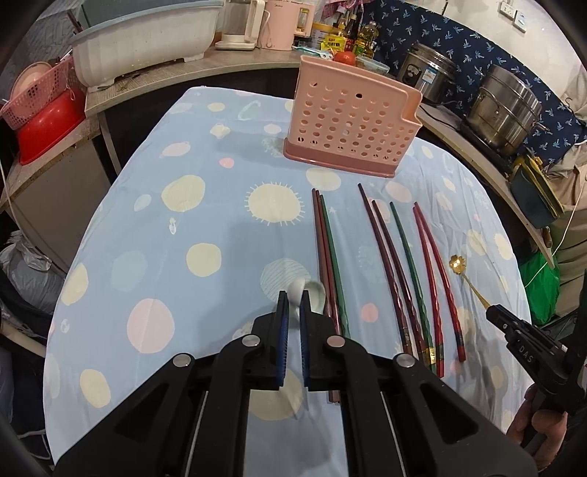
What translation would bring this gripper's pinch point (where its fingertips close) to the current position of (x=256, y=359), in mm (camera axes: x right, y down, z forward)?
(-13, 9, -58)

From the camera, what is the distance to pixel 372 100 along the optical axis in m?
0.233

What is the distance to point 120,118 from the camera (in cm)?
34.8

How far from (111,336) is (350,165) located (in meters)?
0.363

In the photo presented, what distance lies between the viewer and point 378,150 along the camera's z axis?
300 mm

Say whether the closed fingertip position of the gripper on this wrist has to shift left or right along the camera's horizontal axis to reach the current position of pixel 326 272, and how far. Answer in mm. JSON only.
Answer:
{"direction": "right", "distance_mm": 32}

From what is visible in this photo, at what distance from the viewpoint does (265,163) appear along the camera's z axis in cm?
29.7

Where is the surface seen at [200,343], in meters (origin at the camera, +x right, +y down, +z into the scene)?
(-0.075, 0.085, 0.157)

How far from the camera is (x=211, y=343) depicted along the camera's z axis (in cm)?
15.9

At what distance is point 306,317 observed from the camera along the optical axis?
97 millimetres

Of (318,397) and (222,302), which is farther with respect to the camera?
(222,302)

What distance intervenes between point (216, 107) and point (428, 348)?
0.497 m

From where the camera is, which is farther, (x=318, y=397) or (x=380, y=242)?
(x=380, y=242)

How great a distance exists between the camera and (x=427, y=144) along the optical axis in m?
0.437

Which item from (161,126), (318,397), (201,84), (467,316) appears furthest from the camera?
(201,84)

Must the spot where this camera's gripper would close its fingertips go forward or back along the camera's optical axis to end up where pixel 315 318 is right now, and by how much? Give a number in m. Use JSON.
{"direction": "back", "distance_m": 0.034}

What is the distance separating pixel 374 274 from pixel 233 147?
0.256 metres

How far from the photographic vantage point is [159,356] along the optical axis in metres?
0.140

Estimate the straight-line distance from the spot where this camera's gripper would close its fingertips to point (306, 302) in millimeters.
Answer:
20

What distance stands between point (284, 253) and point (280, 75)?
0.645 m

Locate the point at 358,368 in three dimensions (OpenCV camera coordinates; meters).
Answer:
(0.021, 0.043, 0.064)

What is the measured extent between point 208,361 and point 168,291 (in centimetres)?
13.0

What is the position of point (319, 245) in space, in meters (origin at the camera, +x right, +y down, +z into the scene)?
(0.027, 0.008, 0.237)

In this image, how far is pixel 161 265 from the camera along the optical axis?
0.186 meters

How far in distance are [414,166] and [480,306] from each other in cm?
28.0

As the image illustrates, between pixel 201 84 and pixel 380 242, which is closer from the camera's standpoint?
pixel 380 242

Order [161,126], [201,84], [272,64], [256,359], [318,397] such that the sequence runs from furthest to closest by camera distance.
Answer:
[272,64]
[201,84]
[161,126]
[318,397]
[256,359]
